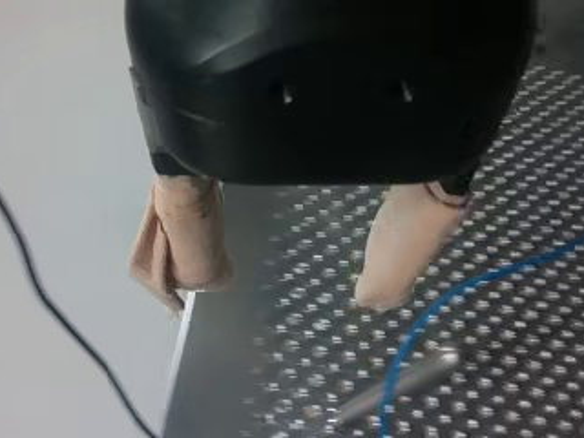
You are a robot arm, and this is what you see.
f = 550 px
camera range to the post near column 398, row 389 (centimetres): 27.6
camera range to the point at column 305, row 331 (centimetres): 38.9
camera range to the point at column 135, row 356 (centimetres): 36.7
